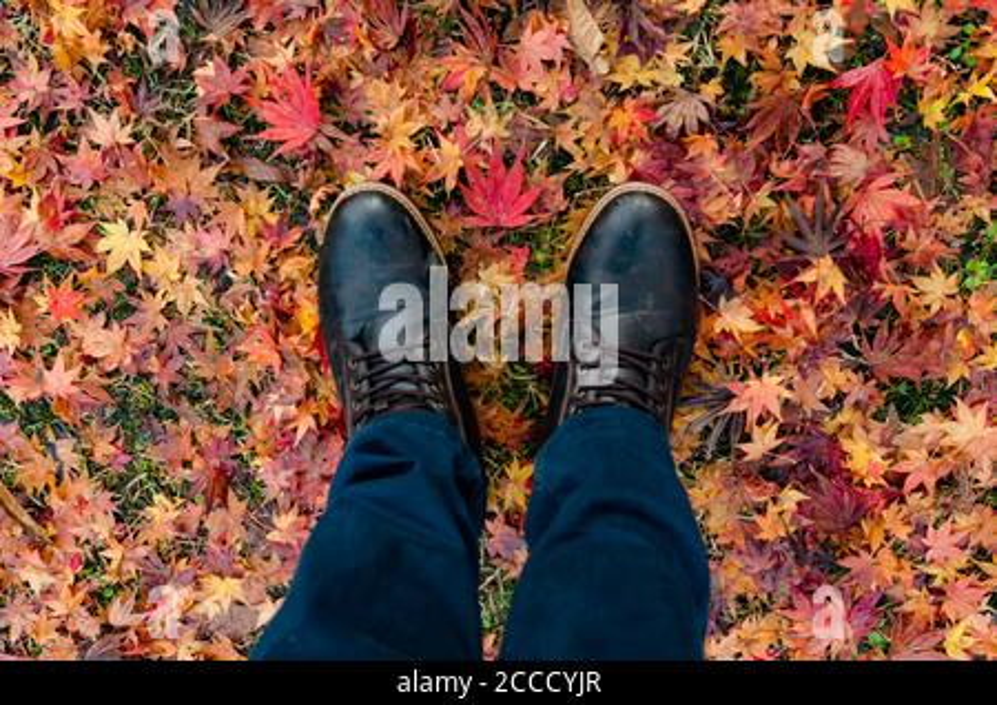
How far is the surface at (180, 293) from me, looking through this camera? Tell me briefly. The depth of the surface at (180, 293) is 106.7 centimeters.
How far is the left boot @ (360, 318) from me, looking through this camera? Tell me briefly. The depth of the left boot @ (360, 318) is 104.8 centimeters.
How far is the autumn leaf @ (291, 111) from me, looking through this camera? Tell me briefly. The depth of the autumn leaf @ (291, 111) is 102.0 centimeters.
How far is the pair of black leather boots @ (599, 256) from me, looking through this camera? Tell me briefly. The depth of the pair of black leather boots @ (599, 256) is 103.6 centimeters.
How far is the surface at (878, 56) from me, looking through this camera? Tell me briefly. The depth of the surface at (878, 56) is 98.3 centimeters.
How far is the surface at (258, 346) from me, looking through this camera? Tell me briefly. The depth of the surface at (258, 346) is 106.6 centimeters.
